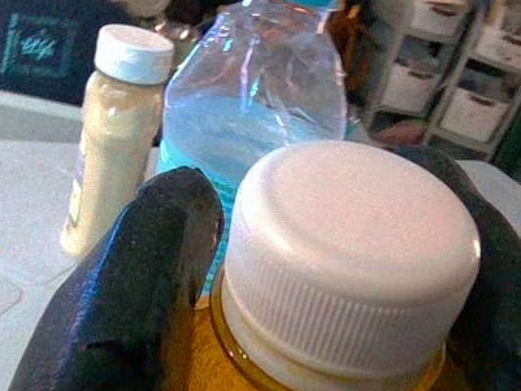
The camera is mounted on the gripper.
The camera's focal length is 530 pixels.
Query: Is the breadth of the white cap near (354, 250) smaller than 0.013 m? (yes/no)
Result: no
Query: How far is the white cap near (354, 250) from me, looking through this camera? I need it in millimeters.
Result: approximately 56 mm
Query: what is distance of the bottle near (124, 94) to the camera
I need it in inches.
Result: approximately 11 in
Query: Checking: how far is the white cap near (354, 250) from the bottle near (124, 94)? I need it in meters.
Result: approximately 0.23 m
